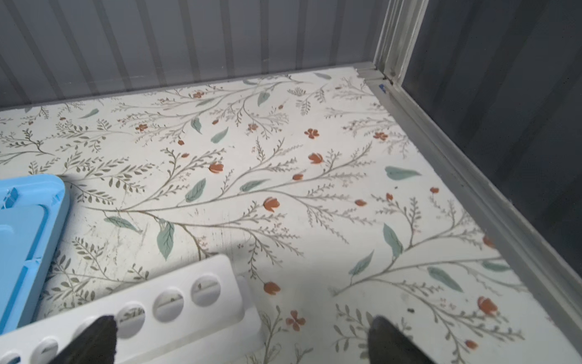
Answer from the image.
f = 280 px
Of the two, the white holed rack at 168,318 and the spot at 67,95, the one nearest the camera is the white holed rack at 168,318.
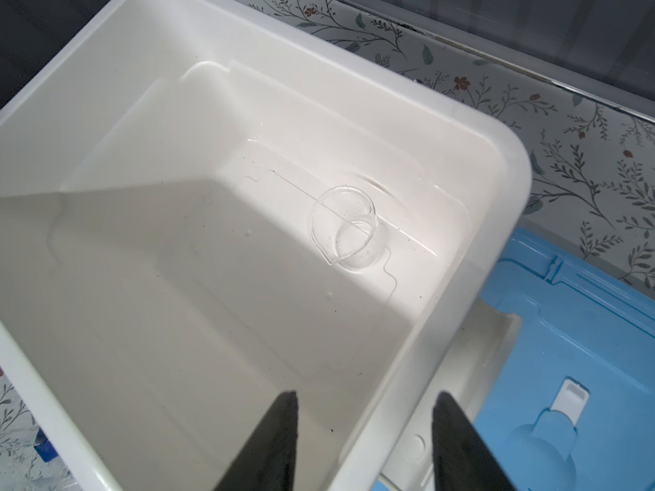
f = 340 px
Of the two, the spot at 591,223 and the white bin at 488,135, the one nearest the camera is the white bin at 488,135.
